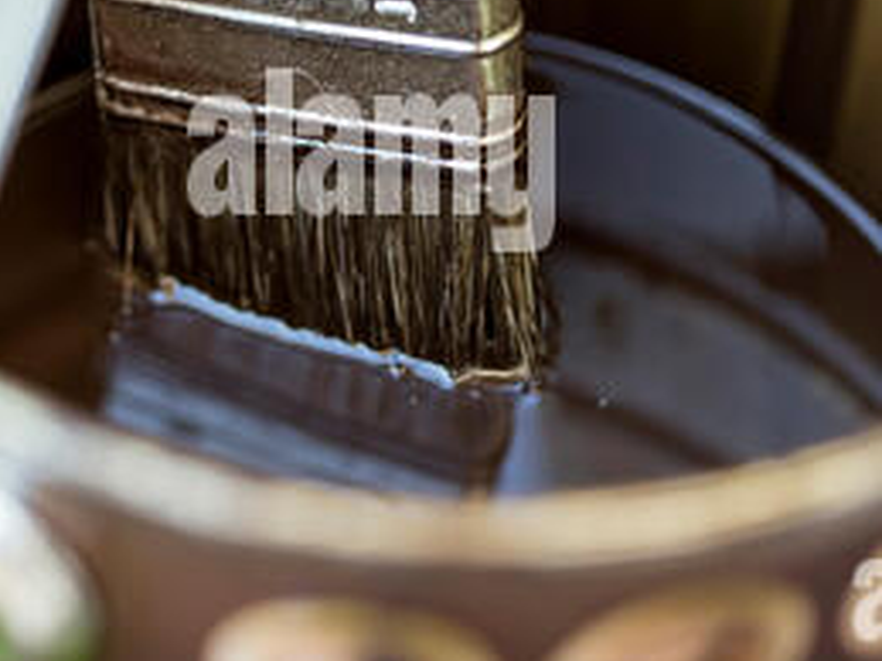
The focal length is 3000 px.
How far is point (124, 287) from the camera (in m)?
0.545
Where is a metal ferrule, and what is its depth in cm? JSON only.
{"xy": [318, 52], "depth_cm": 50.4}
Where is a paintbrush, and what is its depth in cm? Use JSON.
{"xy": [315, 49], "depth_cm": 50.4}
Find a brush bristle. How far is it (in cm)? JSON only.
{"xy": [332, 264], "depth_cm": 52.7}
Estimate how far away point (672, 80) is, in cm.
58.4
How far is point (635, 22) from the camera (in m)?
0.579
